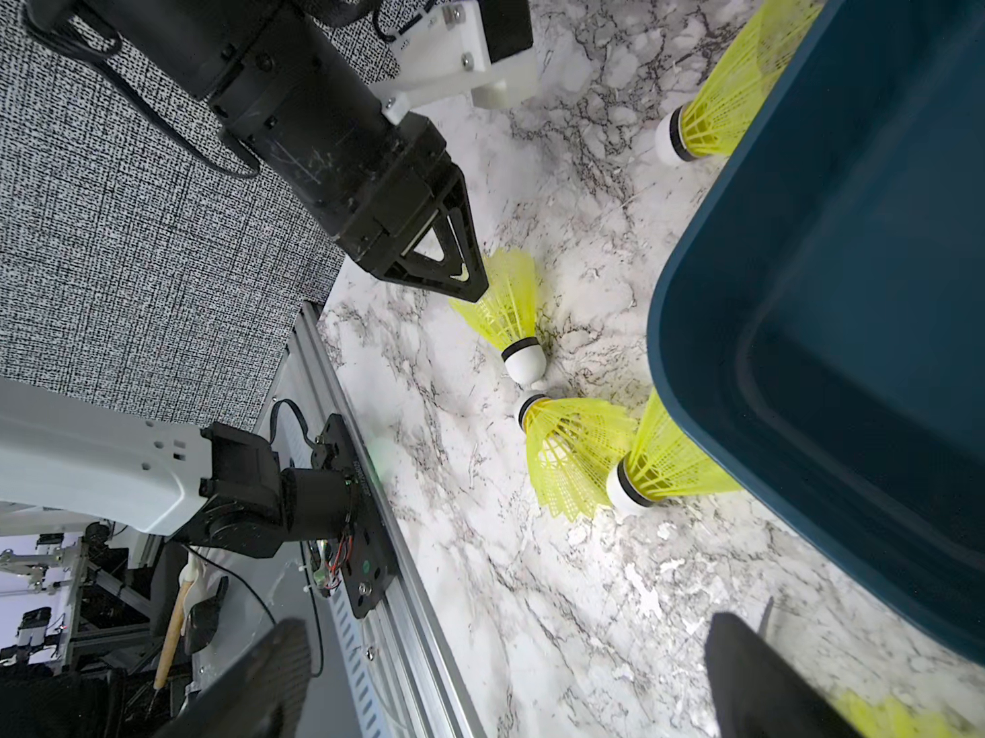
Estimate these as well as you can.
The forward offset of the neon yellow-green plastic shuttlecock at pixel (706,127) from the gripper's fingertips along the gripper's pointing direction is 7.1 in.
The side offset from the fingertips to the neon yellow-green plastic shuttlecock at pixel (706,127) works out to 3.7 in to the right.
